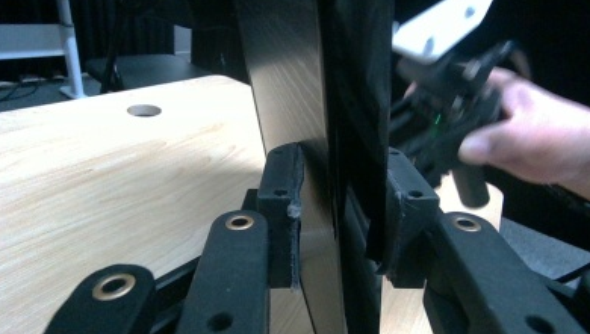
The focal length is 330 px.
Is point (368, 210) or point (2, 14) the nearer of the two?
point (368, 210)

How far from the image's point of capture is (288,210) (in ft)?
0.257

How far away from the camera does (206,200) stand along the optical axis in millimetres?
356

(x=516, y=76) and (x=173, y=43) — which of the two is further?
(x=173, y=43)

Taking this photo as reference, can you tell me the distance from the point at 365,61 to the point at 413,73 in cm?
16.0

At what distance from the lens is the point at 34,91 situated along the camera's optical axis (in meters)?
1.763

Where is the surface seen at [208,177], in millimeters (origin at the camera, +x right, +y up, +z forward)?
(-102, -12, 390)

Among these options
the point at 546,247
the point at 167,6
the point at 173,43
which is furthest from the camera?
the point at 173,43

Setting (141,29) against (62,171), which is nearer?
(62,171)

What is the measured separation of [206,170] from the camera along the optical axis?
15.91 inches

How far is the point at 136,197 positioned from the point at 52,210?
0.071 m

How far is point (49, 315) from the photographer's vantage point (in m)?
0.225

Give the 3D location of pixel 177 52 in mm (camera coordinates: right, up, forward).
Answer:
(-885, 870, 2484)

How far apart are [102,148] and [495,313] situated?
446 mm

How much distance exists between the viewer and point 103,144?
16.30 inches

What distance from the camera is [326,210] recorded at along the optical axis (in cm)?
9.2

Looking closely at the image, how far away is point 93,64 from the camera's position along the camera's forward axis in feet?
3.608

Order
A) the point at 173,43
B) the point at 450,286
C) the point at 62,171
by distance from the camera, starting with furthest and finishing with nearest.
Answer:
the point at 173,43
the point at 62,171
the point at 450,286

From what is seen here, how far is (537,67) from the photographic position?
932 mm

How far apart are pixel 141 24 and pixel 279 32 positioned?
243.9 centimetres

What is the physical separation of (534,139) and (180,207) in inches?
12.00

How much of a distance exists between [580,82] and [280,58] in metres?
1.134

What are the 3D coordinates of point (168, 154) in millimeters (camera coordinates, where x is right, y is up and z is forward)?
(-159, 15, 418)
